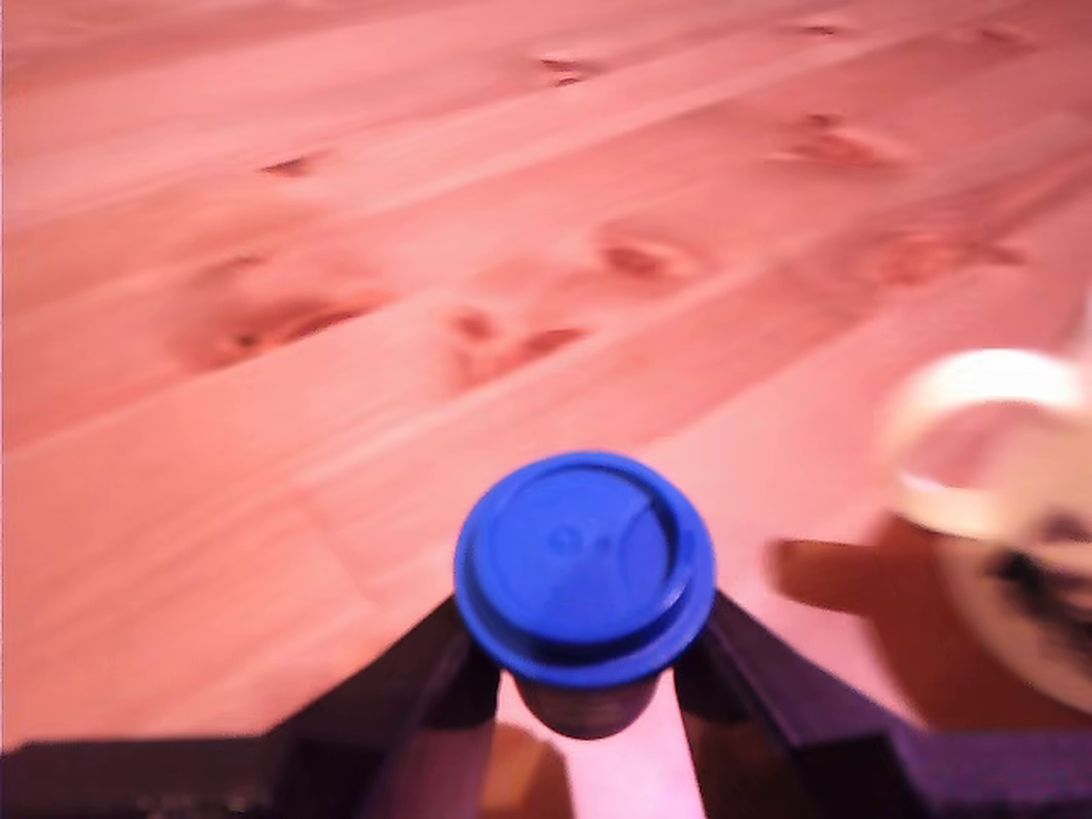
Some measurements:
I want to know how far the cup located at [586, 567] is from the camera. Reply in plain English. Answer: From the viewpoint of this photo, the cup located at [586, 567] is 10.2 cm away.
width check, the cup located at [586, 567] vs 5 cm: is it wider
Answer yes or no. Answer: No
